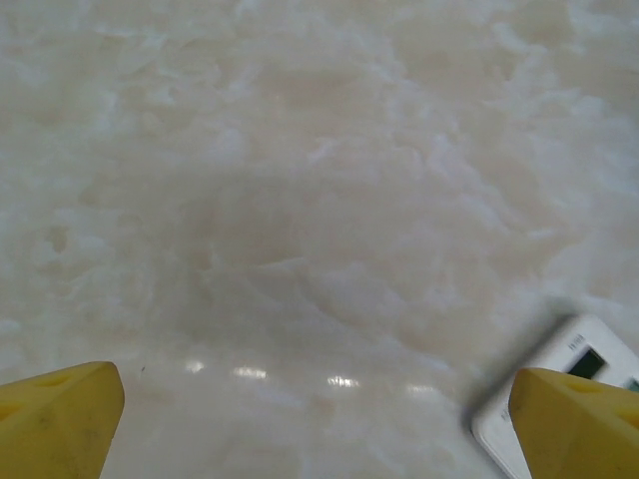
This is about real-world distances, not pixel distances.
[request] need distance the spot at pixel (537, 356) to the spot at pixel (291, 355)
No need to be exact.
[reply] about 11 centimetres
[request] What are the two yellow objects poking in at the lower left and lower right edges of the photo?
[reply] They are the fingers of a gripper.
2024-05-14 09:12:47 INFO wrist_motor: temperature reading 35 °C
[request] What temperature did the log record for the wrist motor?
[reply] 35 °C
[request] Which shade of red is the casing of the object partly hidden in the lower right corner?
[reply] The casing isn't red; it is white or off-white.
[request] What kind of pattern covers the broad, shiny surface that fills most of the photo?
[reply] A cloudy, marble-like pattern
